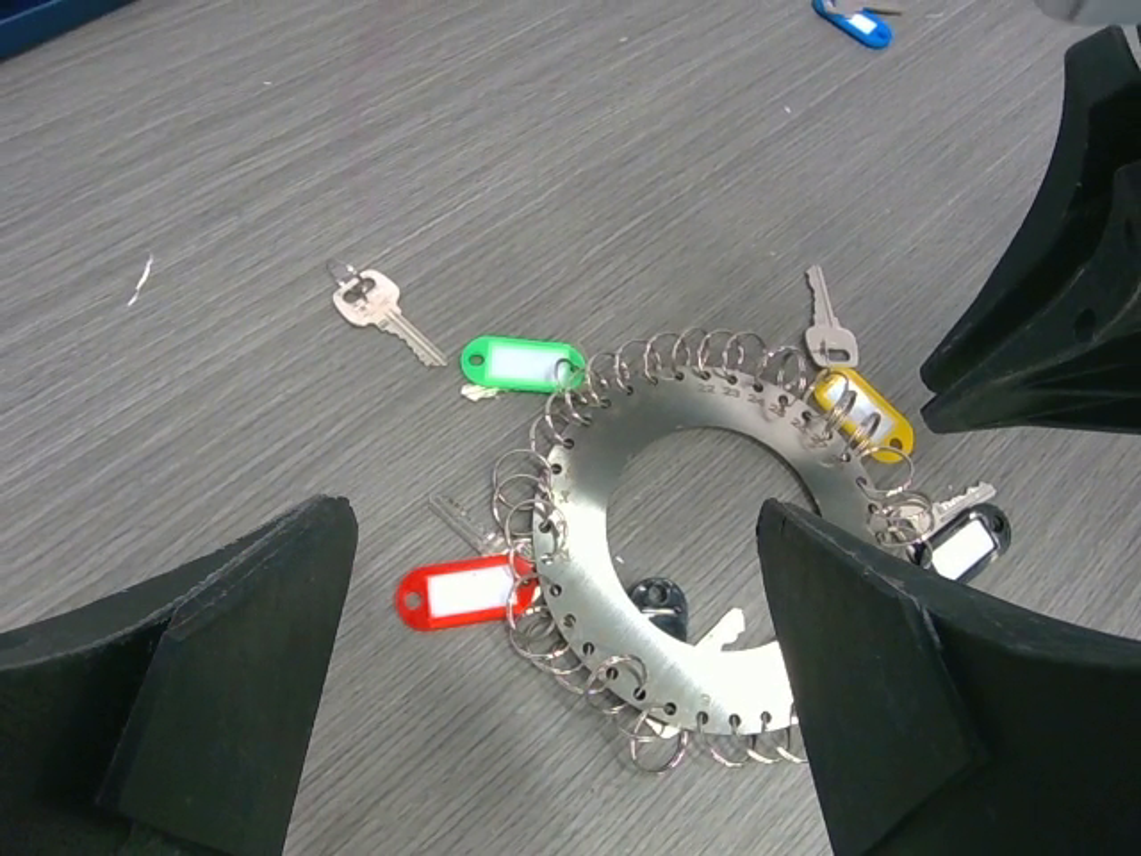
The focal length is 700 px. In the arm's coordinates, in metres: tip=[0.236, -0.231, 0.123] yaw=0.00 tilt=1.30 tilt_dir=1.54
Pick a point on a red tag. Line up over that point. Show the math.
Red tag: at (466, 592)
Spot straight below the gripper: (524, 605)
Offset right in the image ≈ -0.020 m
Offset up in the image ≈ 0.003 m
Image right, in the arm's axes = (cos(yaw), sin(yaw)) = (cos(0.00), sin(0.00)) = (1.000, 0.000)
Image up, in the arm's axes = (-sin(yaw), cos(yaw)) = (0.000, 1.000)
Move = offset right × image right + offset up × image up = -0.020 × (1.000, 0.000) + 0.003 × (0.000, 1.000) = (-0.020, 0.003) m
Goal = tip + move = (0.236, -0.231) + (-0.020, 0.003) = (0.216, -0.228) m
Distance to move = √((-0.020)² + 0.003²) = 0.02022 m
Lined up before the move (within 0.02 m)? 0.02022 ≥ 0.02, so no
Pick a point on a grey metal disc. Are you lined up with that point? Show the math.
Grey metal disc: at (722, 685)
Spot straight below the gripper: (524, 605)
Offset right in the image ≈ 0.070 m
Offset up in the image ≈ -0.026 m
Image right, in the arm's axes = (cos(yaw), sin(yaw)) = (cos(0.00), sin(0.00)) = (1.000, 0.000)
Image up, in the arm's axes = (-sin(yaw), cos(yaw)) = (0.000, 1.000)
Move = offset right × image right + offset up × image up = 0.070 × (1.000, 0.000) + (-0.026) × (0.000, 1.000) = (0.070, -0.026) m
Goal = tip + move = (0.236, -0.231) + (0.070, -0.026) = (0.306, -0.257) m
Distance to move = √(0.070² + (-0.026)²) = 0.075 m
Lined up (within 0.02 m)? 0.075 ≥ 0.02, so no
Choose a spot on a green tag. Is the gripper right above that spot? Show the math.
Green tag: at (492, 361)
Spot straight below the gripper: (524, 605)
Offset right in the image ≈ -0.015 m
Offset up in the image ≈ 0.091 m
Image right, in the arm's axes = (cos(yaw), sin(yaw)) = (cos(0.00), sin(0.00)) = (1.000, 0.000)
Image up, in the arm's axes = (-sin(yaw), cos(yaw)) = (0.000, 1.000)
Move = offset right × image right + offset up × image up = -0.015 × (1.000, 0.000) + 0.091 × (0.000, 1.000) = (-0.015, 0.091) m
Goal = tip + move = (0.236, -0.231) + (-0.015, 0.091) = (0.221, -0.140) m
Distance to move = √((-0.015)² + 0.091²) = 0.092 m
Lined up (within 0.02 m)? 0.092 ≥ 0.02, so no
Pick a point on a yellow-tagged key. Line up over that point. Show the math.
Yellow-tagged key: at (894, 432)
Spot straight below the gripper: (524, 605)
Offset right in the image ≈ 0.151 m
Offset up in the image ≈ 0.073 m
Image right, in the arm's axes = (cos(yaw), sin(yaw)) = (cos(0.00), sin(0.00)) = (1.000, 0.000)
Image up, in the arm's axes = (-sin(yaw), cos(yaw)) = (0.000, 1.000)
Move = offset right × image right + offset up × image up = 0.151 × (1.000, 0.000) + 0.073 × (0.000, 1.000) = (0.151, 0.073) m
Goal = tip + move = (0.236, -0.231) + (0.151, 0.073) = (0.387, -0.158) m
Distance to move = √(0.151² + 0.073²) = 0.168 m
Lined up before the move (within 0.02 m)? 0.168 ≥ 0.02, so no
